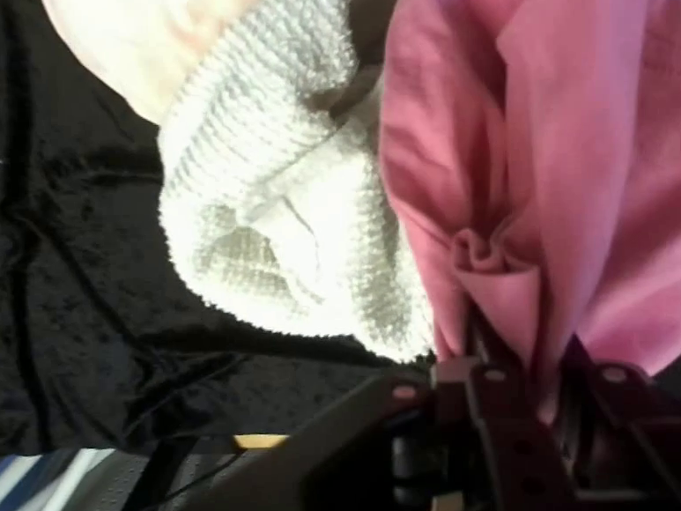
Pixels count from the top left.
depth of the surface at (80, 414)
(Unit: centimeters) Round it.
68cm.
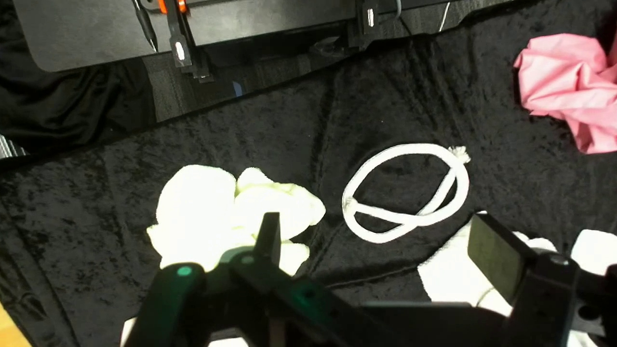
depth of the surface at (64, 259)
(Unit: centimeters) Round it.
49cm.
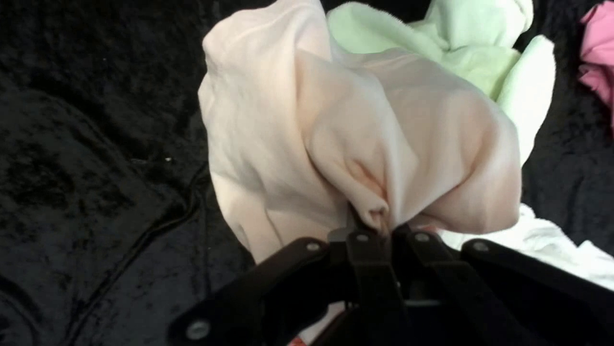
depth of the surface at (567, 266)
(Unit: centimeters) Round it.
39cm.
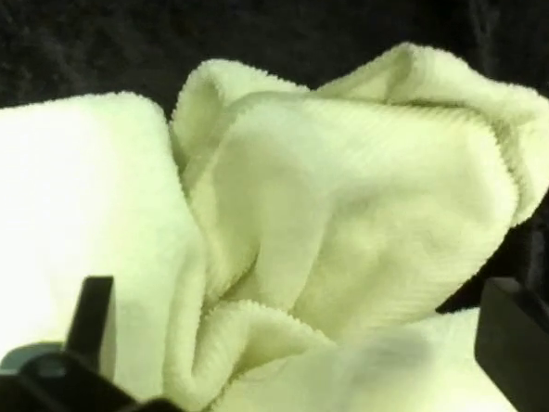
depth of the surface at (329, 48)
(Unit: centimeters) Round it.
24cm.
